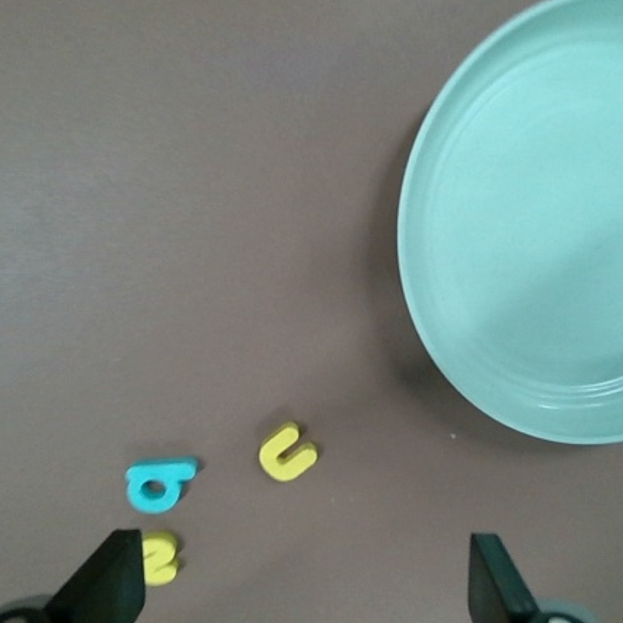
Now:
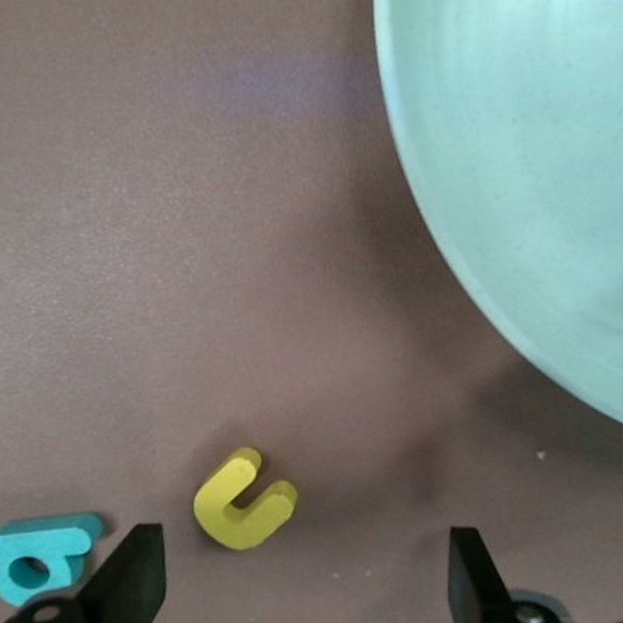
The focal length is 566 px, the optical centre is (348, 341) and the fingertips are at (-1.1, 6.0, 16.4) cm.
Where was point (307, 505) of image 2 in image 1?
[322, 455]
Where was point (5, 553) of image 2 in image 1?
[140, 477]
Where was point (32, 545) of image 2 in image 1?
[158, 472]
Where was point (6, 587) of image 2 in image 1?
[136, 498]
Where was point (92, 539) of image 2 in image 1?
[195, 470]
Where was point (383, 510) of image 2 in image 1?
[363, 461]
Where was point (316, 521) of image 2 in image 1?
[326, 465]
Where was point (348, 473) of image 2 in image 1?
[346, 439]
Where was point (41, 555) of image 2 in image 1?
[163, 479]
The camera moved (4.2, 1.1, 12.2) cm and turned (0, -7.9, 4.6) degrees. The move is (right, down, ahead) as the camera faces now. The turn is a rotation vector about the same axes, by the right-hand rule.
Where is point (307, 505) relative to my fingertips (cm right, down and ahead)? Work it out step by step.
Same point in image 1: (322, 455)
Lens distortion: small
With the camera's turn undone = (322, 455) rotated by (0, 7.9, -4.6) degrees = (409, 454)
Disparity in x = 409 − 307 = 102 px
Pixels from centre = 409 − 348 = 61 px
Depth = (focal length × move right − pixels from centre × move ahead) ÷ disparity = (566 × 4.2 − 61 × 12.2) ÷ 102 = (2377.2 − 744.2) ÷ 102 = 1633 ÷ 102 = 16.0 cm
Right of the camera = (x − centre x) × depth ÷ focal length = (307 − 348) × 16.0 ÷ 566 = -1.2 cm
Down from the camera = (y − centre y) × depth ÷ focal length = (505 − 341) × 16.0 ÷ 566 = 4.6 cm
From the fingertips = (right, down, depth) − fingertips = (-1.2, 4.6, 16.0) − (-1.1, 6.0, 16.4) = (-0.1, -1.4, -0.4) cm
Would the fingertips close on that exact spot? maybe
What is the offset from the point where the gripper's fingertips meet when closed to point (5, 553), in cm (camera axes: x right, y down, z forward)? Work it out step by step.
Same point in image 1: (140, 477)
Lens distortion: small
With the camera's turn undone = (140, 477) rotated by (0, 7.9, -4.6) degrees = (236, 484)
Disparity in x = 236 − 5 = 231 px
Pixels from centre = 236 − 348 = -112 px
Depth = (focal length × move right − pixels from centre × move ahead) ÷ disparity = (566 × 4.2 − (-112) × 12.2) ÷ 231 = (2377.2 − (-1366.4)) ÷ 231 = 3743.6 ÷ 231 = 16.2 cm
Right of the camera ≈ -10.0 cm
Down from the camera ≈ 6.2 cm
From the fingertips = (right, down, depth) − fingertips = (-10.0, 6.2, 16.2) − (-1.1, 6.0, 16.4) = (-8.9, 0.2, -0.2) cm
Would the fingertips close on that exact spot? no
